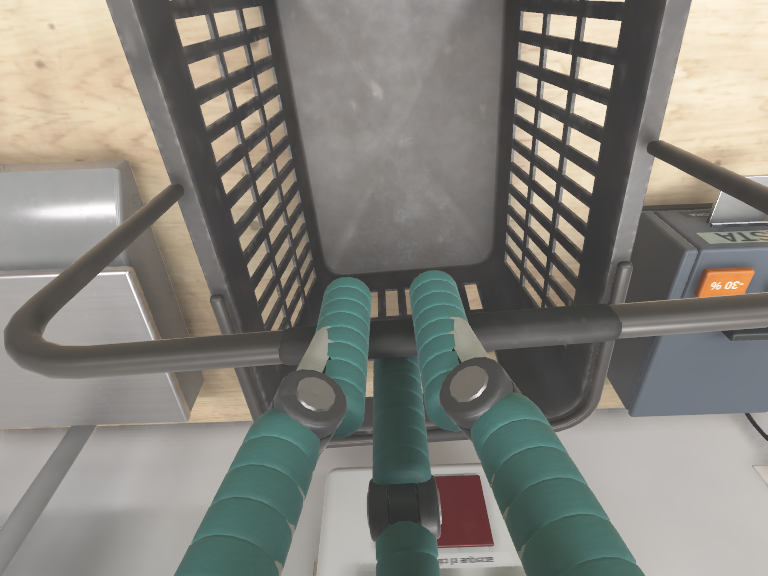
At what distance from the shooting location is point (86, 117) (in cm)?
48.4

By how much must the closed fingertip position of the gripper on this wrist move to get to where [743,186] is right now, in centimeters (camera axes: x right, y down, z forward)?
(15.4, -5.7, 7.1)

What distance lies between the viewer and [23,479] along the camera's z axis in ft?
2.218

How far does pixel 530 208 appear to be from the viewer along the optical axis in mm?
445

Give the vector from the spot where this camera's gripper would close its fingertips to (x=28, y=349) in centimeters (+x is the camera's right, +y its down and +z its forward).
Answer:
(-11.0, 0.5, 0.9)

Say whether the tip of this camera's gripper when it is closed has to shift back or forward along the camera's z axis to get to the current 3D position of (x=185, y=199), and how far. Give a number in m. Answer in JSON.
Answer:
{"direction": "forward", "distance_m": 0.164}

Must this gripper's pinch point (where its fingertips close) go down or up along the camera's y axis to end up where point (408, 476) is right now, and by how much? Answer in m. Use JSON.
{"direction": "down", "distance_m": 0.030}

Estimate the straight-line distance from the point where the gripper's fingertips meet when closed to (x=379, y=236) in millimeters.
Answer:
439

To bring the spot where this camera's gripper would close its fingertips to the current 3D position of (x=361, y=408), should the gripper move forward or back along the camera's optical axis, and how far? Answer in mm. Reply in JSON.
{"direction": "back", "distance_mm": 34}

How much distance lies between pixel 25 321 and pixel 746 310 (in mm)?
220

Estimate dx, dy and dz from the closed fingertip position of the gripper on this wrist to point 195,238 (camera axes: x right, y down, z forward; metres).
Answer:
(-0.129, -0.046, 0.179)

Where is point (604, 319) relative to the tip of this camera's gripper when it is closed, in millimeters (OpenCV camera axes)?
(58, -5, -3)

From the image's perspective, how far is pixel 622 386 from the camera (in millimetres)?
583

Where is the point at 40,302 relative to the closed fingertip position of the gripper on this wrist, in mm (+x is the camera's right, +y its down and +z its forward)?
(-125, -8, 35)

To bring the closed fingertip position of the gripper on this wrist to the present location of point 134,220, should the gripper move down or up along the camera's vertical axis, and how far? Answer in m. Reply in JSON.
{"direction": "up", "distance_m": 0.047}

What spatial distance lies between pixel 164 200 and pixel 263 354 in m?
0.169

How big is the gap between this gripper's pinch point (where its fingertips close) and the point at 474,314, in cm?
2.5

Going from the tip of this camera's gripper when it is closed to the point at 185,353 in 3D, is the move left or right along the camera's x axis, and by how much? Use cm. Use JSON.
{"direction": "left", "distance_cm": 5.9}

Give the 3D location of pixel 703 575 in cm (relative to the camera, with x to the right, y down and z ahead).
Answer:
(37.3, 33.5, 53.7)
